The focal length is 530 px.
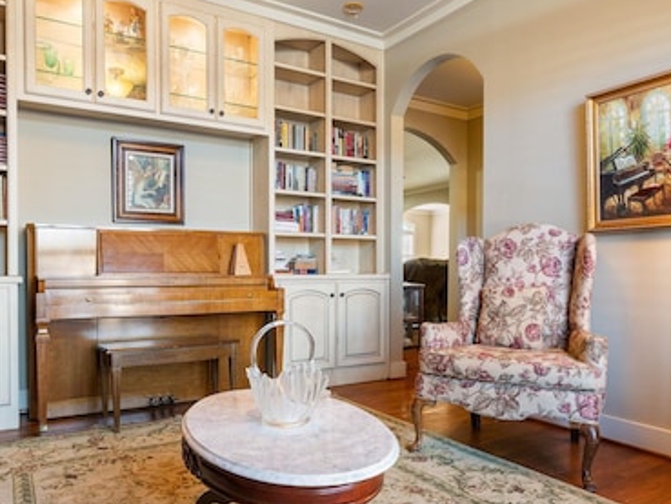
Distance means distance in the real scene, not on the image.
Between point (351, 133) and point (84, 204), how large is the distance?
2039mm

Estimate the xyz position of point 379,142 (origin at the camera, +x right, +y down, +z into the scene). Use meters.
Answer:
(0.34, -0.86, 4.28)

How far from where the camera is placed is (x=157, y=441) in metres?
2.53

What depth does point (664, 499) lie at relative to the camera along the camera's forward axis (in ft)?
6.56

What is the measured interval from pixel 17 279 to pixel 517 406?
100 inches

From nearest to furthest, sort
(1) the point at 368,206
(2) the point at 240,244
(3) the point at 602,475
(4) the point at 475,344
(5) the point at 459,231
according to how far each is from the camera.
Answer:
(3) the point at 602,475, (4) the point at 475,344, (2) the point at 240,244, (1) the point at 368,206, (5) the point at 459,231

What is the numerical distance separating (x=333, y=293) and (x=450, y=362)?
5.21ft

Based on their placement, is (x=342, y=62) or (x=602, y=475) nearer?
(x=602, y=475)

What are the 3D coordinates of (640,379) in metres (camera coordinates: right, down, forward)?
(1.48, 0.62, 2.60)

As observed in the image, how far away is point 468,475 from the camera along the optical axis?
2166 mm

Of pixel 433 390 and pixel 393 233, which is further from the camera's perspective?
pixel 393 233

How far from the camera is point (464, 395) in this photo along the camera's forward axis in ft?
7.74

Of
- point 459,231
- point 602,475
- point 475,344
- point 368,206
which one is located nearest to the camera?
point 602,475

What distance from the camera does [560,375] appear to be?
7.07 ft

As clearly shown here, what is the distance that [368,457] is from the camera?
1222 millimetres

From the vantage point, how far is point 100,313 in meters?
2.80

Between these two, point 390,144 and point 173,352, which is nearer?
point 173,352

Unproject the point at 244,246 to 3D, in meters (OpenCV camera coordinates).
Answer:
(-0.64, -0.03, 3.69)

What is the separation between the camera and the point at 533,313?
2.63 m

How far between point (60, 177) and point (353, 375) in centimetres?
241

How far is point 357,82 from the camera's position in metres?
4.15

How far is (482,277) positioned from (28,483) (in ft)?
7.58

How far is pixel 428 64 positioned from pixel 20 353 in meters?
3.31
